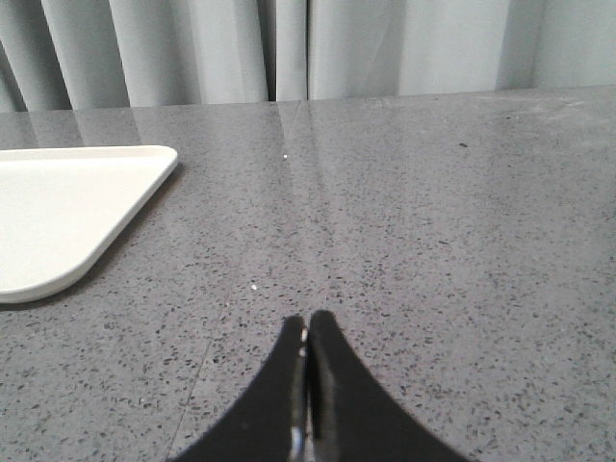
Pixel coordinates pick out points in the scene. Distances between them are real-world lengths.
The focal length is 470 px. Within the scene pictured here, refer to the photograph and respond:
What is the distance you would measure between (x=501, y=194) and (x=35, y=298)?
0.303 m

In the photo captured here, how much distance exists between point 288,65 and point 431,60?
0.182 metres

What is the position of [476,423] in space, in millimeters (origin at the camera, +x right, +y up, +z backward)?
(64, -76, -178)

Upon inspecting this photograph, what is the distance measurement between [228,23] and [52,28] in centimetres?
22.9

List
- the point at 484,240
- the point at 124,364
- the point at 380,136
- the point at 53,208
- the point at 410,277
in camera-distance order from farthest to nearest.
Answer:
the point at 380,136, the point at 53,208, the point at 484,240, the point at 410,277, the point at 124,364

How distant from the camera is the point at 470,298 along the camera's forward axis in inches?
9.49

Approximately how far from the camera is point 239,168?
418 mm

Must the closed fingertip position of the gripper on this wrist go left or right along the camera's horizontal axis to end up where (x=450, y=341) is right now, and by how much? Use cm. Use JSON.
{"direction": "right", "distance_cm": 6.3}

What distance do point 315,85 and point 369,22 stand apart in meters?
0.098

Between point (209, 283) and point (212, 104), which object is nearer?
point (209, 283)

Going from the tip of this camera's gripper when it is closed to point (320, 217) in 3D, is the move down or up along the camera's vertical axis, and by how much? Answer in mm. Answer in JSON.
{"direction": "up", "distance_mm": 34}

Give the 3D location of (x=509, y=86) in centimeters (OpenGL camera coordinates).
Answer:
(25.7, 16.8, -60.0)

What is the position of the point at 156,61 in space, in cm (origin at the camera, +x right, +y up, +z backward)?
(-19.4, 20.7, -62.2)

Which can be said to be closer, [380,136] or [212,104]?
[380,136]

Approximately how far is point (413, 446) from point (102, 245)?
264 mm

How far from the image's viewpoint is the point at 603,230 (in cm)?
29.0

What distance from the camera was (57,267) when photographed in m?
0.289

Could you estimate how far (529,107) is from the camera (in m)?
0.519

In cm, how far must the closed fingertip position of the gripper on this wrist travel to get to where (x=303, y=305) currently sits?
12.9

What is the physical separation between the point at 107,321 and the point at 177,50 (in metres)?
0.479

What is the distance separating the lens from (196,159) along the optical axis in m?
0.447

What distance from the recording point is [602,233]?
28.8cm

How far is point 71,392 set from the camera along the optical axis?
204mm

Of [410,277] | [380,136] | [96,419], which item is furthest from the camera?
[380,136]

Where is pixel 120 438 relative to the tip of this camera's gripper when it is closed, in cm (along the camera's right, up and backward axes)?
(-7.3, -5.1, -6.6)

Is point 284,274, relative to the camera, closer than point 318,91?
Yes

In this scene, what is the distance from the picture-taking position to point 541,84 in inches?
24.18
